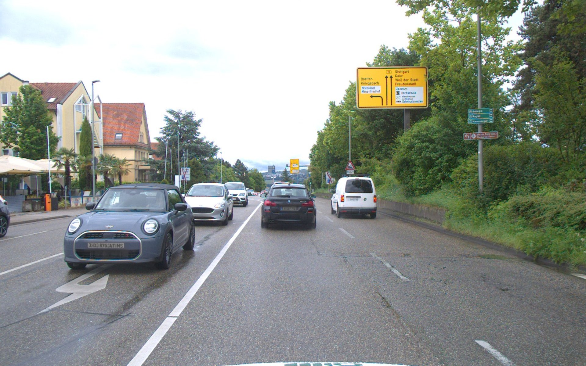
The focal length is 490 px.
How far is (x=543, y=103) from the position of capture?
14.6m

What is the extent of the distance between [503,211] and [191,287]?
31.1ft

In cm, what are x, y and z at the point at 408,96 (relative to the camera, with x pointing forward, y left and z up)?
(2484, -558, 404)

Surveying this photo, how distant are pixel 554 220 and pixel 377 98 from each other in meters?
14.9

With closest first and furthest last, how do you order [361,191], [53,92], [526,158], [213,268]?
[213,268], [526,158], [361,191], [53,92]

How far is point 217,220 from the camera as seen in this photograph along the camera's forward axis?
18.7m

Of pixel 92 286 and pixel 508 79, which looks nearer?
pixel 92 286

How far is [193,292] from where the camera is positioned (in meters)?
6.67

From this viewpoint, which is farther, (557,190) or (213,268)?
(557,190)

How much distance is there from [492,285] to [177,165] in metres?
74.7

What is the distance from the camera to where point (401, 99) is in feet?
81.5

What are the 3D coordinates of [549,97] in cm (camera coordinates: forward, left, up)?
(1491, -762, 238)

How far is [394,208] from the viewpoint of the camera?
1011 inches

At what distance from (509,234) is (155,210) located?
830 centimetres

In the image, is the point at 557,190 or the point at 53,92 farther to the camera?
the point at 53,92

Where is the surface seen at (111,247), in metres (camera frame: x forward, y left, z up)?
(8.06, 3.05, -1.05)

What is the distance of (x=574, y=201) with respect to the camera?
1072 centimetres

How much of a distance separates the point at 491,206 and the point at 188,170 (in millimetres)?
56332

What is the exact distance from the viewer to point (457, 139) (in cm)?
2003

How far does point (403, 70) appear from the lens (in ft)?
81.4

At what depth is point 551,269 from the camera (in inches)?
343

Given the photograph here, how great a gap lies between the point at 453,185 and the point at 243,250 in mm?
11480

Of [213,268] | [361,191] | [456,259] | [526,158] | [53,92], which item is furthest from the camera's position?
[53,92]
